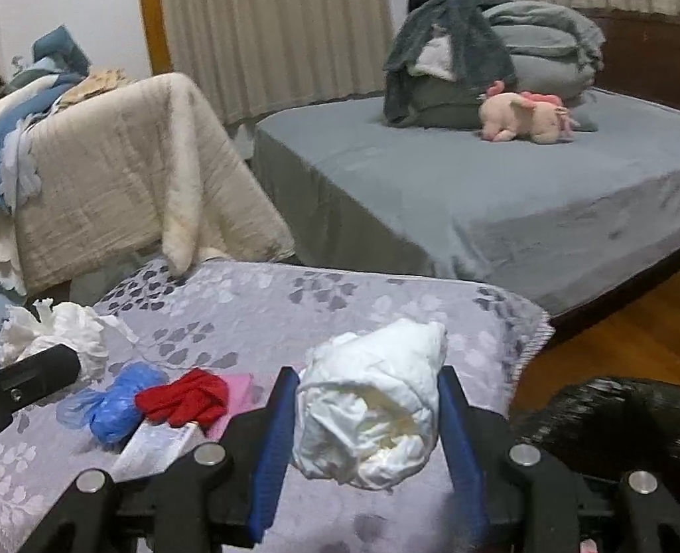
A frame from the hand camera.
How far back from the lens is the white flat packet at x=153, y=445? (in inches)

11.5 inches

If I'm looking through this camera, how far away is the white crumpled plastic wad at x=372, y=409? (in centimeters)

10.0 centimeters

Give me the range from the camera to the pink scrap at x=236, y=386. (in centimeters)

36.3 centimeters

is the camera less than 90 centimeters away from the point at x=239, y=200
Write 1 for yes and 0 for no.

1

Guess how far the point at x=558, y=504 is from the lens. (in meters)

0.058 meters

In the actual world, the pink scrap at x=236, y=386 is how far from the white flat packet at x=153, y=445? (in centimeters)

9.9 centimeters

